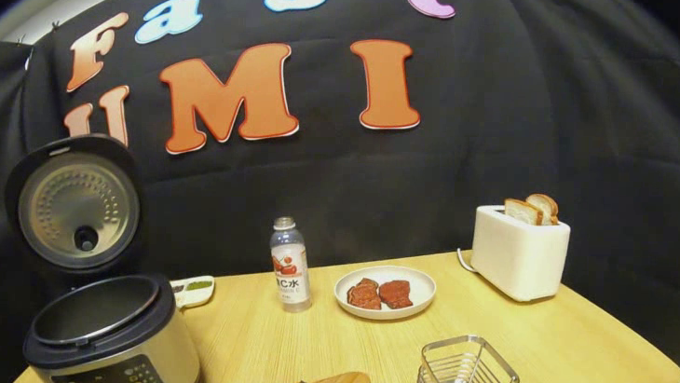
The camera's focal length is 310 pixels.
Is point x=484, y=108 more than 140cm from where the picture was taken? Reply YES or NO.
NO.
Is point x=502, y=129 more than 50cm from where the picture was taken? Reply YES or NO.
YES.
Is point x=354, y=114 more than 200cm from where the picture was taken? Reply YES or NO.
NO.
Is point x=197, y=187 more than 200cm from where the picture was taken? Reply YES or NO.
NO.
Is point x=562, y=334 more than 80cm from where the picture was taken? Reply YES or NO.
NO.
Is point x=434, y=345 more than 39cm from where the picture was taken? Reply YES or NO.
NO.
